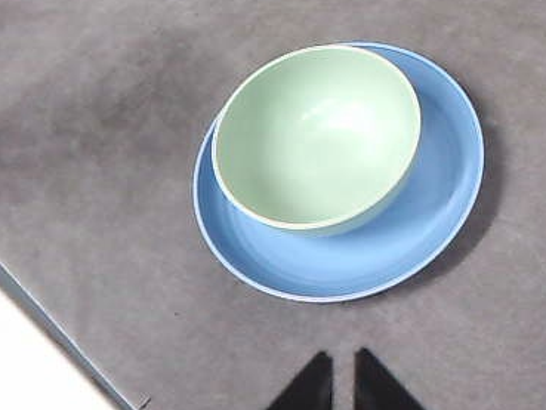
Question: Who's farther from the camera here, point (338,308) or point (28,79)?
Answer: point (28,79)

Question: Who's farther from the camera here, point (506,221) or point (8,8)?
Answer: point (8,8)

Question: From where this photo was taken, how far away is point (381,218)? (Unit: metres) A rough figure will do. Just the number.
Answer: 0.43

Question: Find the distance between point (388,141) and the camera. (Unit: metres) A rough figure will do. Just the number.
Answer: 0.44

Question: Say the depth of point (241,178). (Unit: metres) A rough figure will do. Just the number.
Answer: 0.44

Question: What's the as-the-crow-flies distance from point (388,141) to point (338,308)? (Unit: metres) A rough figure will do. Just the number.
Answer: 0.12

